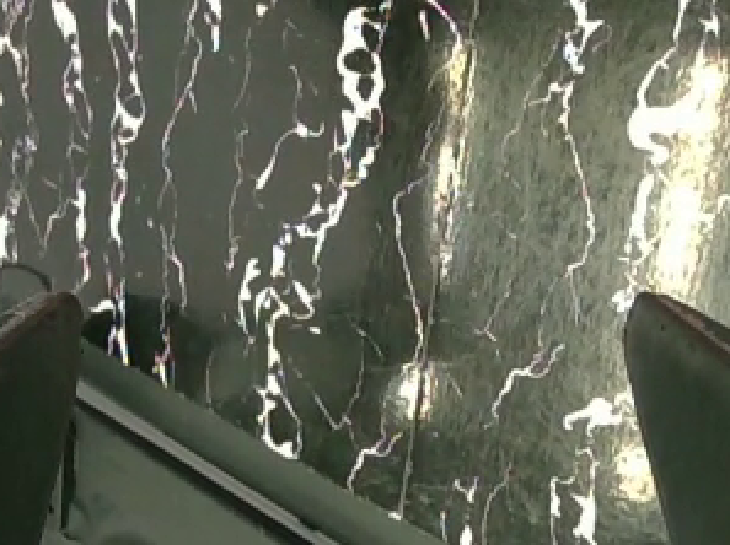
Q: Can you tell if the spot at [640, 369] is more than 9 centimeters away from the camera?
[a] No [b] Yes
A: [b] Yes
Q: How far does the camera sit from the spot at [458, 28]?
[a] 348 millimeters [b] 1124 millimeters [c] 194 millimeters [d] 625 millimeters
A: [a] 348 millimeters
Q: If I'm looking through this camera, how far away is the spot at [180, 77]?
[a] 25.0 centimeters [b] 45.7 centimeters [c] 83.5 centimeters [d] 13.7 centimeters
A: [b] 45.7 centimeters
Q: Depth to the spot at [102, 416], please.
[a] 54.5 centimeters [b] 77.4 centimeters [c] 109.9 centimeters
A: [a] 54.5 centimeters
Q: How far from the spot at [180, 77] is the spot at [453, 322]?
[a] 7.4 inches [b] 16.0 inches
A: [a] 7.4 inches
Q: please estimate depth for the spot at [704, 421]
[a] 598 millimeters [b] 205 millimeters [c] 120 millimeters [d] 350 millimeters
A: [c] 120 millimeters
